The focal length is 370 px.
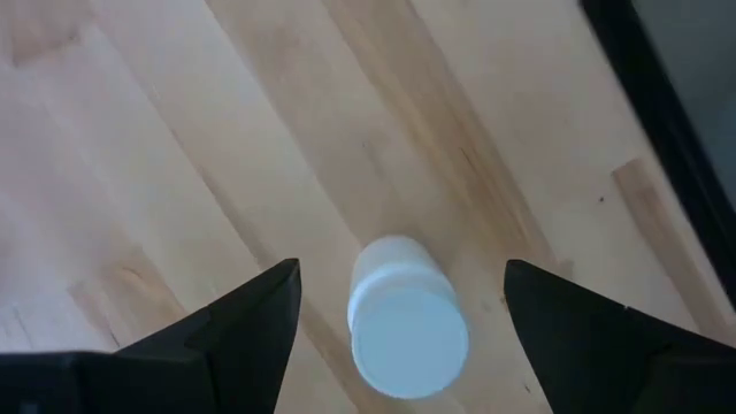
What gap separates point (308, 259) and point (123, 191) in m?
0.105

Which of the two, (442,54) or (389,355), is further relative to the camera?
(442,54)

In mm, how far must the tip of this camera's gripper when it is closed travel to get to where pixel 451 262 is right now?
112

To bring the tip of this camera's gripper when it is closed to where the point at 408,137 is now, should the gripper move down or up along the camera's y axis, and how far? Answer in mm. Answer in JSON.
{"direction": "up", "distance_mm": 59}

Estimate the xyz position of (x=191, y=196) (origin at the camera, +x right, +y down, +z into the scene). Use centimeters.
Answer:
(-9.7, -0.8, 20.0)

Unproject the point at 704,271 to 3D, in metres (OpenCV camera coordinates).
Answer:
(0.189, 0.035, 0.208)

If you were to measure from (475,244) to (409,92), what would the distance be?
92 millimetres

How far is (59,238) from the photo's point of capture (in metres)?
0.199

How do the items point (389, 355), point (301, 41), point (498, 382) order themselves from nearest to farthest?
point (389, 355)
point (301, 41)
point (498, 382)

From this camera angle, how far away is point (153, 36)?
0.188 metres

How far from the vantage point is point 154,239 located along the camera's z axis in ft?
0.664

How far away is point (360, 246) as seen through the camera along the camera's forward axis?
0.210m

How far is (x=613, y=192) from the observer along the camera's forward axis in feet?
0.688

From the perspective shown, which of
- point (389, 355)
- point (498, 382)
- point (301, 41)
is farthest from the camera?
point (498, 382)

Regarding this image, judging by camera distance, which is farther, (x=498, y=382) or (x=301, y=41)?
(x=498, y=382)

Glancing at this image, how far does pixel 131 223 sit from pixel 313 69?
129 millimetres

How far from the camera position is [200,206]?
0.661ft

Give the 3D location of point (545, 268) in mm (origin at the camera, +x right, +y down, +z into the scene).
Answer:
(100, 33, 213)

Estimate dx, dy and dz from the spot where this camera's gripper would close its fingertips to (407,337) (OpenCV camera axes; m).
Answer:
(0.001, 0.019, 0.002)

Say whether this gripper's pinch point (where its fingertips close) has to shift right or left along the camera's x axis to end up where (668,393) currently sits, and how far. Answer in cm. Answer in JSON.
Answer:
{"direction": "right", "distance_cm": 3.4}

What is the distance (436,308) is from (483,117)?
13.0 cm

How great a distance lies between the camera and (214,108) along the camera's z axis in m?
0.195

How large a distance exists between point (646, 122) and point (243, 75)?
0.714ft

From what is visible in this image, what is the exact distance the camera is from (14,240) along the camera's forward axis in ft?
0.648

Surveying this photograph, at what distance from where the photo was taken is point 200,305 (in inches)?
8.24

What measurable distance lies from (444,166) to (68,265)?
213 mm
